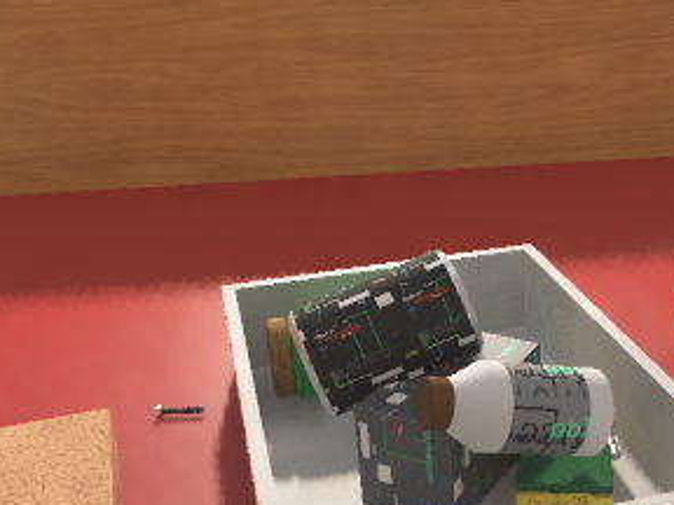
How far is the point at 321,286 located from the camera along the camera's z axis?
804 mm

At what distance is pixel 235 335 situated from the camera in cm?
71.0

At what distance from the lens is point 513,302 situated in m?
0.838

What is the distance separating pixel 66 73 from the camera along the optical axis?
1.312 metres

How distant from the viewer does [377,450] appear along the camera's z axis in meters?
0.599

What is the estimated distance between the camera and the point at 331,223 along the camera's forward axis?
3.808 feet

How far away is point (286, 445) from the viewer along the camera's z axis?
0.700 m

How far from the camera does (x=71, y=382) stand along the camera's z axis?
2.733ft
